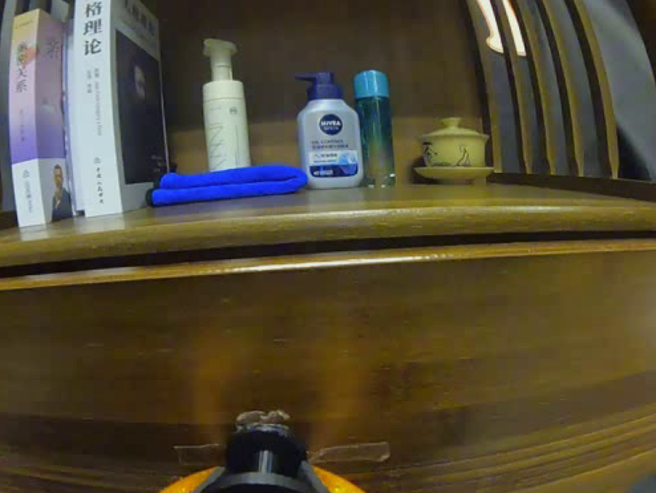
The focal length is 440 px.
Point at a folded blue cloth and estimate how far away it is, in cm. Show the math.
Pixel: (227, 185)
Edge pixels: (152, 191), (307, 176)
Size in pixels = √((307 − 152)² + (191 − 176)²) = 156 px
Real size ≈ 13.4 cm
Distance from the camera = focal length × real size / size in pixels = 440 × 13.4 / 156 = 37.8 cm
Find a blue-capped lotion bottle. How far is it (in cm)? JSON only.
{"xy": [329, 136], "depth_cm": 38.9}
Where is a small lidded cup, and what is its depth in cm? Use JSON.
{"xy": [454, 149], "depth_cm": 39.3}
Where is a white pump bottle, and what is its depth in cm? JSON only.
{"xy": [225, 108], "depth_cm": 38.9}
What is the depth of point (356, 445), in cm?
13.8
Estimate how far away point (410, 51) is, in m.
0.44
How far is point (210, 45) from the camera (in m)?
0.36
